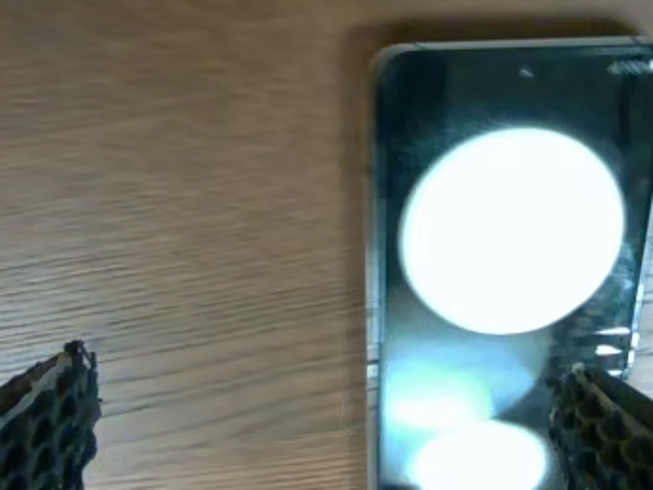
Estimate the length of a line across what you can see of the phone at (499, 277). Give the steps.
Physical size ~ 7.2 cm
Endpoints: (368, 277), (642, 277)
Apparent size = 642 - 368 = 274 px
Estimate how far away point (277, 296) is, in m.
0.16
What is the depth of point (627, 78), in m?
0.14
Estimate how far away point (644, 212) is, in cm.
15.4
